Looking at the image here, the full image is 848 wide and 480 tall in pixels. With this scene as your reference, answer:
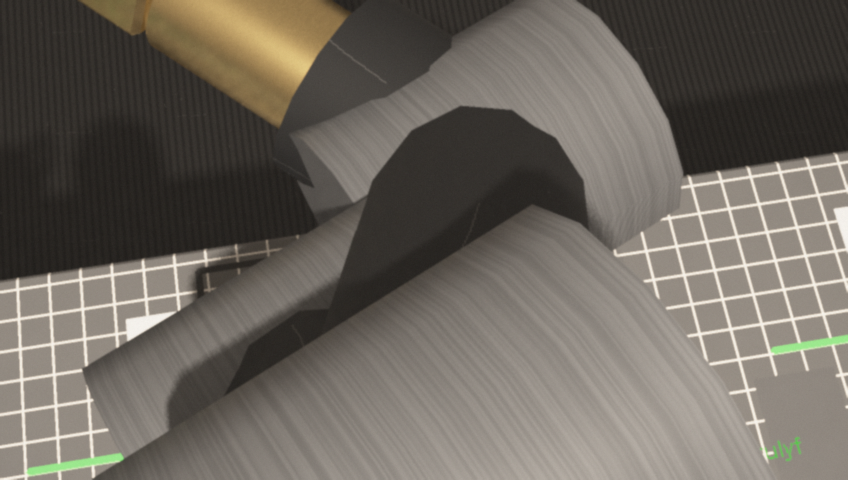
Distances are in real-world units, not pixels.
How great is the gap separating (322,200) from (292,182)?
1.207 metres

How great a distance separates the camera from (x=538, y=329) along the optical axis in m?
0.243

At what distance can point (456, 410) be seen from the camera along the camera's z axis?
23.4cm

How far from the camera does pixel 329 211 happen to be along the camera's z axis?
0.470 m

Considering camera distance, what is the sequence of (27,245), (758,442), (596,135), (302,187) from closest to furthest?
(596,135) < (302,187) < (758,442) < (27,245)

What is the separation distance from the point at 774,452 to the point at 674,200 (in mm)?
177

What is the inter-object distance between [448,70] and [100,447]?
0.872ft

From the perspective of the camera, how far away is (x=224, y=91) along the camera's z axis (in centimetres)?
48.4

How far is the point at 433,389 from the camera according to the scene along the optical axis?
0.783 ft

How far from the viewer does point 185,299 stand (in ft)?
1.998

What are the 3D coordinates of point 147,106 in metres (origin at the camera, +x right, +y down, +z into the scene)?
(-0.386, -0.186, 1.712)

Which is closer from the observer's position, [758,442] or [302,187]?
[302,187]

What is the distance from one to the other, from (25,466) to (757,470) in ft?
1.403

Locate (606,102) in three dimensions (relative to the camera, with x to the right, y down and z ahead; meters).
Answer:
(0.065, -0.049, 0.434)

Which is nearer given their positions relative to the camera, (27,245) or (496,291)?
(496,291)

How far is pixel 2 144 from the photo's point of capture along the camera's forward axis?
169.0cm

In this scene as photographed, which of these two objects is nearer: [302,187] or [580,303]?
[580,303]

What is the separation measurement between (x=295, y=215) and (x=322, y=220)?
1160 millimetres

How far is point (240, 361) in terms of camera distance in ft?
1.165

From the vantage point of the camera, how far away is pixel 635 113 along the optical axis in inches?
17.20

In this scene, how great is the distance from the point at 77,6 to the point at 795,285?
55.01 inches

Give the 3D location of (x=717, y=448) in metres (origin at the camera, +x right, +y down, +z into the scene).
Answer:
(0.057, 0.040, 0.236)

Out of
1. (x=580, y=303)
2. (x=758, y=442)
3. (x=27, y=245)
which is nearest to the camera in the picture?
(x=580, y=303)
